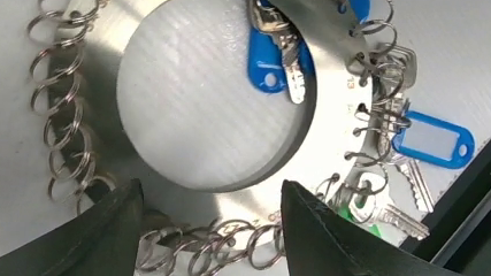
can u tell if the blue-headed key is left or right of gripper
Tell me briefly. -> Right, no doubt.
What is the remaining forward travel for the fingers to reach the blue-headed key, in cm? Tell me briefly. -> That'd be 6.8 cm.
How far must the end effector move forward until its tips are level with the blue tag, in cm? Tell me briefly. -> Approximately 6.0 cm.
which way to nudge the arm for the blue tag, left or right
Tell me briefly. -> Right.
